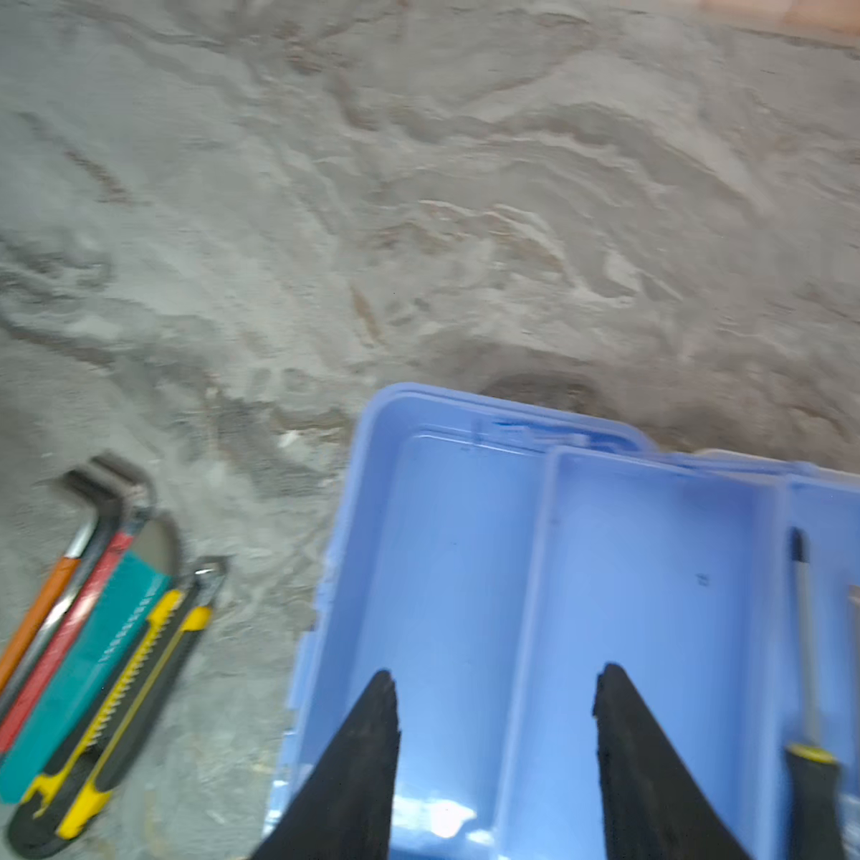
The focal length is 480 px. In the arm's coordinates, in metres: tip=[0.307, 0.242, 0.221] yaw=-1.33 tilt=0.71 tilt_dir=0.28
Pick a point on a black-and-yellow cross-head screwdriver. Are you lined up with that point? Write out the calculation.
Black-and-yellow cross-head screwdriver: pixel (816, 828)
Where the gripper would land, going straight down: (495, 597)
Error right in the image ≈ 0.111 m
Error up in the image ≈ -0.060 m
Image right, in the arm's axes = (cos(yaw), sin(yaw)) = (cos(-1.33), sin(-1.33)) = (0.238, -0.971)
Image up, in the arm's axes = (-sin(yaw), cos(yaw)) = (0.971, 0.238)
Move = error right * image right + error up * image up = 0.111 * (0.238, -0.971) + (-0.060) * (0.971, 0.238) = (-0.032, -0.122) m
New position = tip + move = (0.307, 0.242) + (-0.032, -0.122) = (0.275, 0.120) m
Distance to move = sqrt((-0.032)^2 + (-0.122)^2) = 0.126 m
Lined up (within 0.02 m)? 0.126 >= 0.02, so no
